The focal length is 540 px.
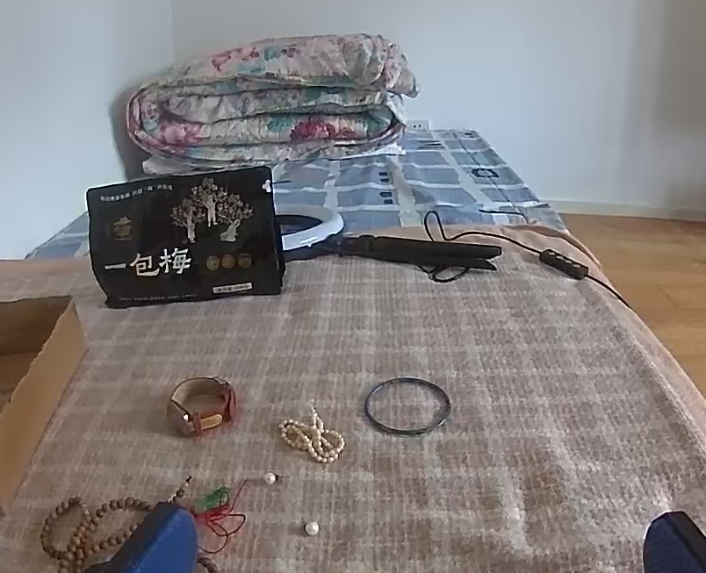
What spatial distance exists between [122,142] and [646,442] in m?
1.422

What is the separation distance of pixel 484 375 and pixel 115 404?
33.6 cm

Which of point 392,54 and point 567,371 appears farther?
point 392,54

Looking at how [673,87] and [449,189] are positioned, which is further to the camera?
[673,87]

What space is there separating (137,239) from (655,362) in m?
0.585

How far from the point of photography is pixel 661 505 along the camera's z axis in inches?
12.13

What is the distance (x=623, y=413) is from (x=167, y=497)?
36.5 cm

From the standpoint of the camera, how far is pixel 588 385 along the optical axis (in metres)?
0.436

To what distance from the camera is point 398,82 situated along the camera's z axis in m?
1.273

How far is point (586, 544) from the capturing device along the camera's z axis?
278mm

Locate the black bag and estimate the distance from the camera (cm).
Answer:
[188,238], 61.8 cm

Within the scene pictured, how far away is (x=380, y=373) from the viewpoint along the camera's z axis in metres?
0.473

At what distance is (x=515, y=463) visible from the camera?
0.362 metres

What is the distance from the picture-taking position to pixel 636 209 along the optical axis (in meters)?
1.876

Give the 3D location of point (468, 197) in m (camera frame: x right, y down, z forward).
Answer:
(0.224, -0.177, 1.042)

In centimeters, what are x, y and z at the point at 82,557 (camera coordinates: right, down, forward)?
(-18.9, 17.4, 29.8)

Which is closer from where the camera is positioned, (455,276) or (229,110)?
(455,276)

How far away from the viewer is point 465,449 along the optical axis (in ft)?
1.247
